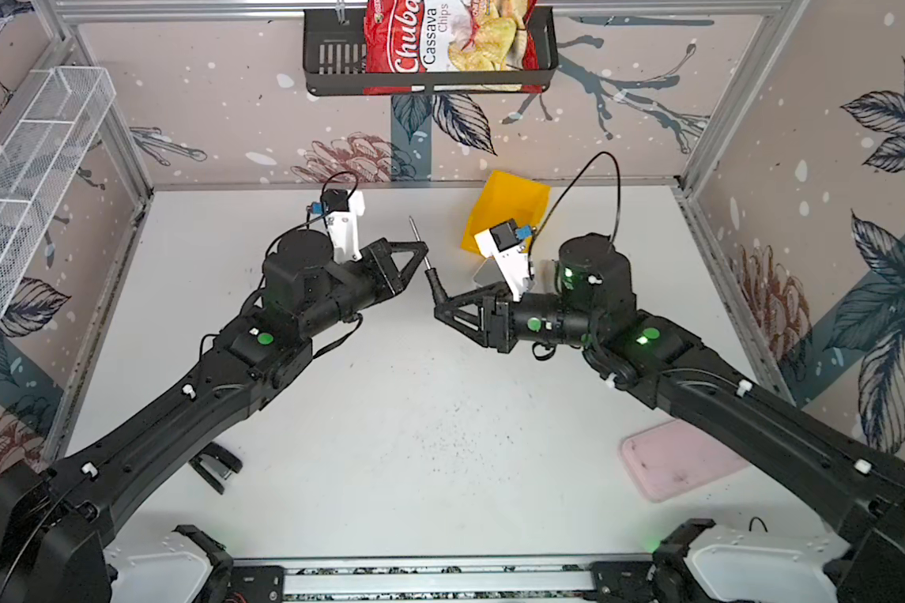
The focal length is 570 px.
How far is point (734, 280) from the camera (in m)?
1.13
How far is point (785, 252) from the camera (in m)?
0.98
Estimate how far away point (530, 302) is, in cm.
66.0
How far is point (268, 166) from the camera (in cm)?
123.3
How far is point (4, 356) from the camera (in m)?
0.84
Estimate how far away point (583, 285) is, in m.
0.59
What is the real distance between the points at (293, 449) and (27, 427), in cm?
41.5
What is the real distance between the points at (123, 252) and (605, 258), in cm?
98.1
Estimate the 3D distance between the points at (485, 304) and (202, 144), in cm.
78.0
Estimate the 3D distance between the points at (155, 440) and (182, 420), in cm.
2.6
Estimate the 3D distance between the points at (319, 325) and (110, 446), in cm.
23.2
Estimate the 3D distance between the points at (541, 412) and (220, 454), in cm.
49.9
